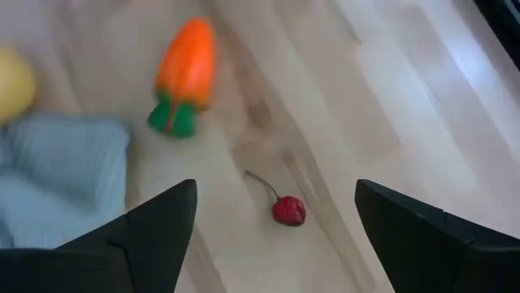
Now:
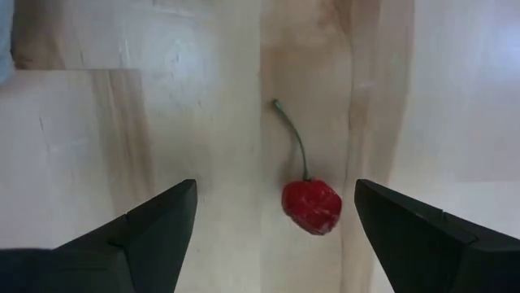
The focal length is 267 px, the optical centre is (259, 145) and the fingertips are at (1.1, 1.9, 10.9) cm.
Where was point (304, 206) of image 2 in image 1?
[284, 213]
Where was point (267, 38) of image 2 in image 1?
[230, 146]
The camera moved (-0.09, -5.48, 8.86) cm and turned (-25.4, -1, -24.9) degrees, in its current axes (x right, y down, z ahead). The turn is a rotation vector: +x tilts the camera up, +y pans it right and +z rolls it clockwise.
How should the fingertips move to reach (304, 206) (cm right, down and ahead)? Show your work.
Same point in image 1: (284, 213)
Lens distortion: small
With the camera's turn undone = (284, 213) rotated by (25.4, 1, 24.9) degrees = (283, 101)
Shift in y = 101 - 206 = -105 px
Pixels from centre = 101 - 145 = -44 px
Depth = (focal length * move down - pixels from centre * move ahead) / shift = (267 * (-5.48) - (-44) * 8.86) / (-105) = (-1463.16 - (-389.84)) / (-105) = -1073.32 / (-105) = 10.2 cm
Right of the camera = (x - centre x) * depth / focal length = (304 - 259) * 10.2 / 267 = 1.7 cm
Down from the camera = (y - centre y) * depth / focal length = (206 - 145) * 10.2 / 267 = 2.3 cm
Offset = (right, down, depth) - fingertips = (1.7, 2.3, 10.2) - (1.1, 1.9, 10.9) = (0.6, 0.4, -0.7) cm
Is that point where the fingertips would close? yes
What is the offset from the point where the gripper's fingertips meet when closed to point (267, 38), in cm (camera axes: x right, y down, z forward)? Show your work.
Same point in image 1: (230, 146)
Lens distortion: small
With the camera's turn undone = (230, 146) rotated by (25.4, 1, 24.9) degrees = (262, 10)
Shift in y = 10 - 38 = -28 px
Pixels from centre = 10 - 145 = -135 px
Depth = (focal length * move down - pixels from centre * move ahead) / shift = (267 * (-5.48) - (-135) * 8.86) / (-28) = (-1463.16 - (-1196.1)) / (-28) = -267.06 / (-28) = 9.5 cm
Right of the camera = (x - centre x) * depth / focal length = (267 - 259) * 9.5 / 267 = 0.3 cm
Down from the camera = (y - centre y) * depth / focal length = (38 - 145) * 9.5 / 267 = -3.8 cm
Offset = (right, down, depth) - fingertips = (0.3, -3.8, 9.5) - (1.1, 1.9, 10.9) = (-0.8, -5.7, -1.4) cm
Is that point where the fingertips would close? no
